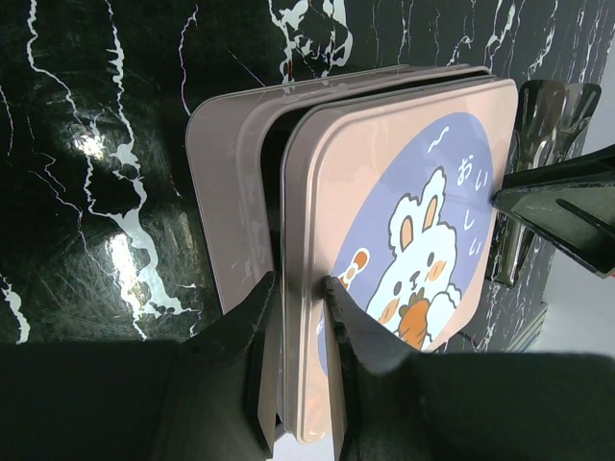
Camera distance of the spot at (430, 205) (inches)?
Around 7.5 in.
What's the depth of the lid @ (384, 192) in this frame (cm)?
I'd estimate 15.6 cm.
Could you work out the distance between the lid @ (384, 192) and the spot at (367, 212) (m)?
Close to 0.012 m.
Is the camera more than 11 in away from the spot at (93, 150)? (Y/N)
N.
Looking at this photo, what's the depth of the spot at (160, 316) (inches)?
Around 7.5 in.
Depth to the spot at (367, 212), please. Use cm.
Close to 15.2 cm.
